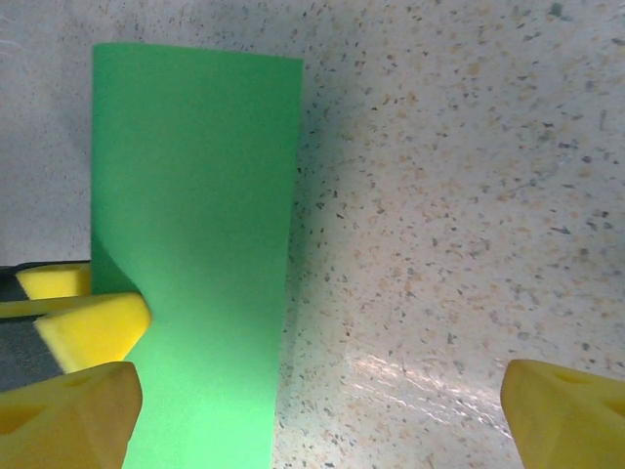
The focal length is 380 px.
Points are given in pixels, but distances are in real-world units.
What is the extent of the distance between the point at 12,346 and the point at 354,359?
13.0cm

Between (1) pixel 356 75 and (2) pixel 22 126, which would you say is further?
(2) pixel 22 126

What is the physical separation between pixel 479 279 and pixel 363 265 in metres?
0.049

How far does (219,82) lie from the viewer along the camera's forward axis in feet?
0.467

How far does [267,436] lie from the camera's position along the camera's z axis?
0.172 metres

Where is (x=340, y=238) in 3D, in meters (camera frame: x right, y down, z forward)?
(0.012, 0.000, 0.175)

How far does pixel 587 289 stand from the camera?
0.391 ft

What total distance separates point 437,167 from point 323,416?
0.132 meters

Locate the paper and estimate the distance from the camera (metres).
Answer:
[195, 234], 0.152 metres

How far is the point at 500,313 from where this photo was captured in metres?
0.136

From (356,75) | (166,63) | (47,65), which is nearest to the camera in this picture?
(166,63)

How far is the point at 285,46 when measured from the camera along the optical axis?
0.607ft

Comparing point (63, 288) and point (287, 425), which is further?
point (287, 425)

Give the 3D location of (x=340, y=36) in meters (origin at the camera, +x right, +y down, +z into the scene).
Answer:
(0.011, -0.088, 0.166)

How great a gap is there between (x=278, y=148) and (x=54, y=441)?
0.111 metres

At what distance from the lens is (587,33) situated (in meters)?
0.113

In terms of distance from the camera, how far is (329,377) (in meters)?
0.187

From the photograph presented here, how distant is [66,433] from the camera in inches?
2.72
